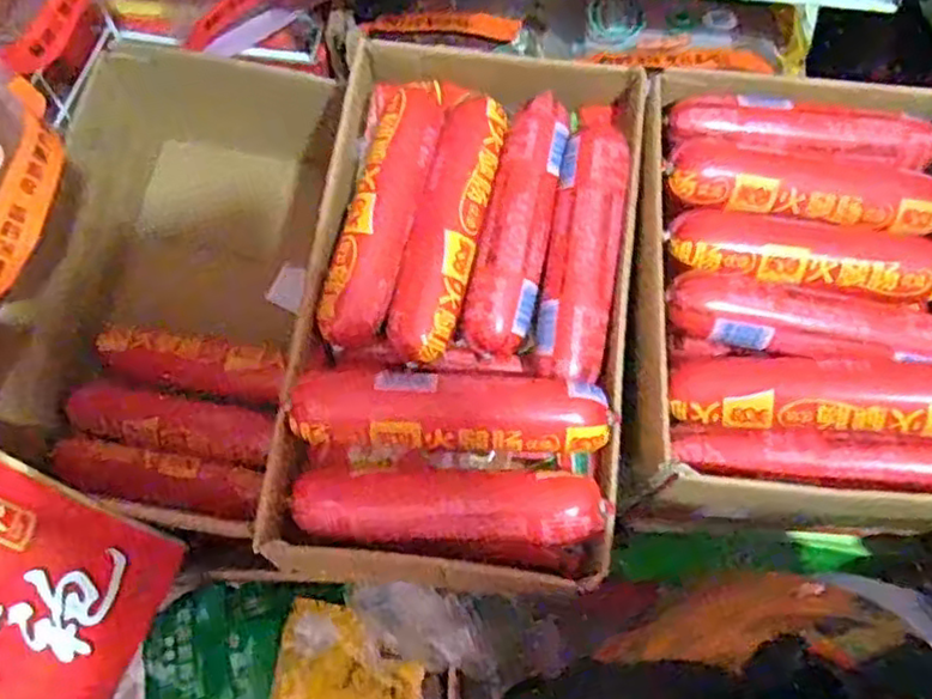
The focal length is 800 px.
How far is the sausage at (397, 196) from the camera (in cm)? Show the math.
Opposite edges: (428, 80), (329, 345)
Real size ≈ 18.7 cm
Apparent size = √((428 - 329)² + (345 - 80)²) = 283 px
Depth = focal length × real size / apparent size = 800 × 18.7 / 283 = 52.9 cm
